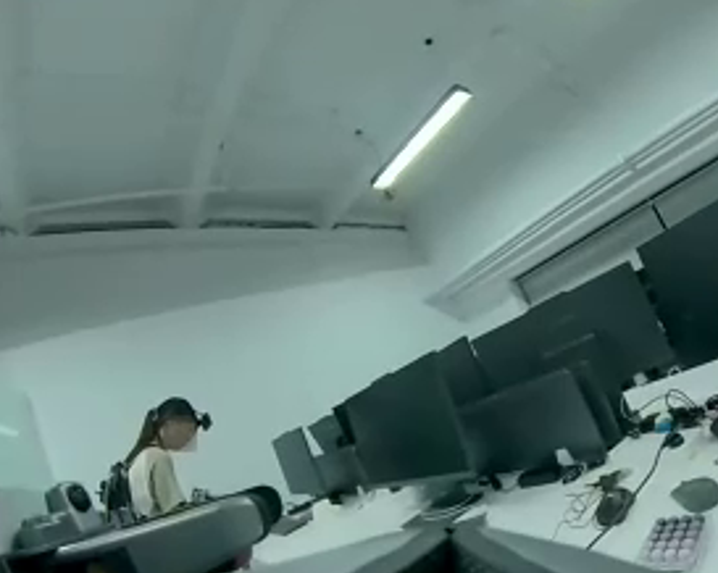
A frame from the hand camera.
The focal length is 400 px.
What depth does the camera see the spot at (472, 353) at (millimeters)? About 1213 mm.
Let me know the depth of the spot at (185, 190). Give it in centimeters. About 322.1 cm.
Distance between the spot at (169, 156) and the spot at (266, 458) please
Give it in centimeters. About 255.6 cm.
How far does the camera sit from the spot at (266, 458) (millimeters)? About 3025 mm.
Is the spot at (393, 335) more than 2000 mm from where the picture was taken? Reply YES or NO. YES.
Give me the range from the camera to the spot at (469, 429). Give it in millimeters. About 1148 mm.
